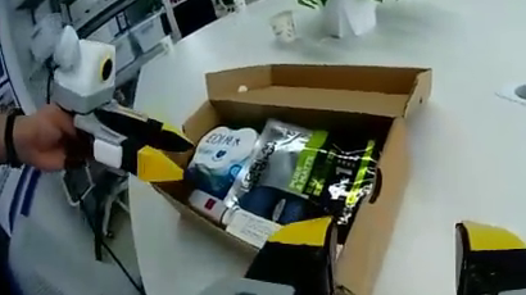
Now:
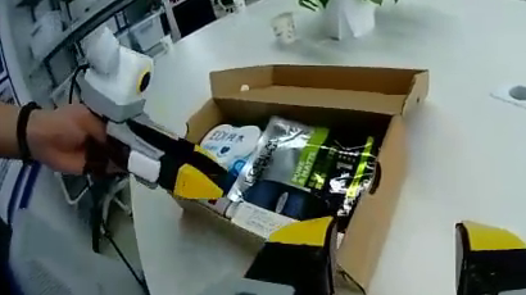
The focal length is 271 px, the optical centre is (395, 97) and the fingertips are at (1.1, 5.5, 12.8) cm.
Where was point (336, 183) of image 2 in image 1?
[336, 189]
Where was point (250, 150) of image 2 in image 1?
[247, 154]
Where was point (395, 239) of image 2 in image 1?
[397, 244]
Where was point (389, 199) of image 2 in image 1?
[391, 204]
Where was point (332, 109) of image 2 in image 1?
[332, 111]
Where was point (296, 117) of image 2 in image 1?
[294, 119]
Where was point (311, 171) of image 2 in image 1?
[309, 176]
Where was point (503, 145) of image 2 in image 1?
[509, 146]
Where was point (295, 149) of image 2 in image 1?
[293, 153]
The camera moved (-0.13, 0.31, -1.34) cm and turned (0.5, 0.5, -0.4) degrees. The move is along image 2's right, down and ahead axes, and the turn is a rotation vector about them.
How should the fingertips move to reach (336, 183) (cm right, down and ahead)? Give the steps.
Match in image 1: (336, 189)
Lens distortion: small
With the camera's turn undone = (336, 189) rotated by (-0.5, -0.5, 0.4) degrees = (333, 191)
Disparity in y = 191 - 183 = 8 px, too small to triangulate
Estimated depth ~ 24.8 cm
Right of the camera ~ -5.7 cm
Down from the camera ~ 8.3 cm
Offset = (right, down, depth) - fingertips = (-5.7, 8.3, 24.8) - (1.1, 5.5, 12.8) = (-6.8, 2.8, 12.0) cm
Between the fingers? no
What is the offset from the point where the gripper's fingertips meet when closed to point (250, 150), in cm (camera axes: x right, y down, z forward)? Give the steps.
Match in image 1: (247, 154)
Lens distortion: too large to triangulate
Estimated depth ~ 27.5 cm
Right of the camera ~ -16.6 cm
Down from the camera ~ 6.1 cm
Offset = (right, down, depth) - fingertips = (-16.6, 6.1, 27.5) - (1.1, 5.5, 12.8) = (-17.7, 0.6, 14.7) cm
Between the fingers? no
